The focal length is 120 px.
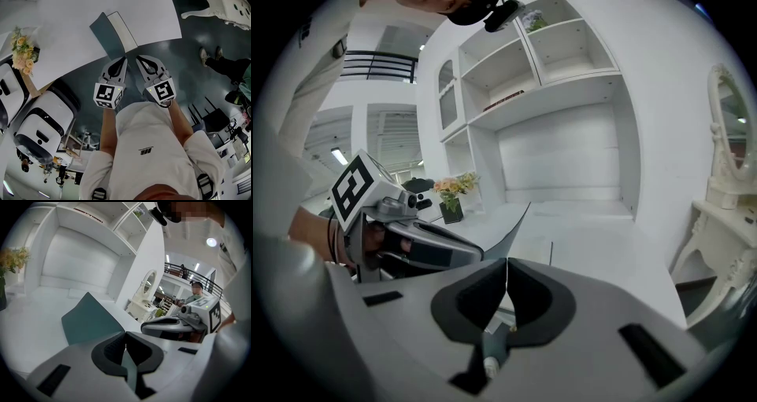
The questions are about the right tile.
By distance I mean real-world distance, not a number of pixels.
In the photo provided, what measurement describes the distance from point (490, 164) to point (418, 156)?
15.038 ft

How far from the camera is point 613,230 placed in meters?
0.30

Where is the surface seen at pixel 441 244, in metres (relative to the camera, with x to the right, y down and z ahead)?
(-0.062, 0.043, 0.102)

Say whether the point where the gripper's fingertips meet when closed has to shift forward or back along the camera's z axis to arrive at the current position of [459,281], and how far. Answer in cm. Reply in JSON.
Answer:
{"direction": "back", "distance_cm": 4.8}

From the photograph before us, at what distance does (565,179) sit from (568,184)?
30 mm

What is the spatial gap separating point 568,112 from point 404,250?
77.6 centimetres

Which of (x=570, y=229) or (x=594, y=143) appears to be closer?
(x=570, y=229)

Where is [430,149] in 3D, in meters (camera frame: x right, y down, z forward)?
(-0.999, -0.663, 1.336)

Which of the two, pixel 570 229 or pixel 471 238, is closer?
pixel 570 229

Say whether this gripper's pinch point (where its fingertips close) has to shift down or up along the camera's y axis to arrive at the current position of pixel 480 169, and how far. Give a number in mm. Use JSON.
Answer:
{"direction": "up", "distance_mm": 227}

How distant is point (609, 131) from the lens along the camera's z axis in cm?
42.5

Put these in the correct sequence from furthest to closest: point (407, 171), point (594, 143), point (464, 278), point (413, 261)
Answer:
point (407, 171), point (594, 143), point (413, 261), point (464, 278)

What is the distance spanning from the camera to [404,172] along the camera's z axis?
377.0cm

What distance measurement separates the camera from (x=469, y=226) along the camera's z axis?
0.54 m

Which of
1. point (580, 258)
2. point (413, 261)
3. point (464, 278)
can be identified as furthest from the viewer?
point (580, 258)

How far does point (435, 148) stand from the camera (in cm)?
125.6

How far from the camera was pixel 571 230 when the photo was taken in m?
0.36

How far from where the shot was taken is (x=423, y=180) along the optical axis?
100.3 cm

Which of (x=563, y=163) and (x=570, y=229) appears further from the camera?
(x=563, y=163)

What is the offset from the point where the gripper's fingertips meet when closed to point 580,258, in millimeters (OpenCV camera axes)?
(188, 91, 140)

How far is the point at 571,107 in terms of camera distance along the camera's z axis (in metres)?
0.48

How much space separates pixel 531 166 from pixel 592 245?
0.55 meters

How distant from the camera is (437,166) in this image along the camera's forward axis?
1.34 metres

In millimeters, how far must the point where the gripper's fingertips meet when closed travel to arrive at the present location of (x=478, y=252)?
29

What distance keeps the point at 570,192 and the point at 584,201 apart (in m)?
0.09

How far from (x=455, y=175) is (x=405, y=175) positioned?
188.13 inches

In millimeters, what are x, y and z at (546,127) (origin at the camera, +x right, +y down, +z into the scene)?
(224, -405, 586)
